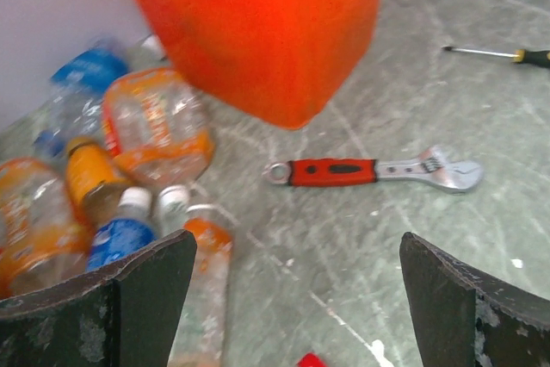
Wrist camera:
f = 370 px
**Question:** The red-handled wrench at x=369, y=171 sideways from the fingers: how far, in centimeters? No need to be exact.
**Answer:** 7 right

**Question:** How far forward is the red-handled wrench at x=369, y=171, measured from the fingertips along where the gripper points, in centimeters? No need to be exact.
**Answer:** 22

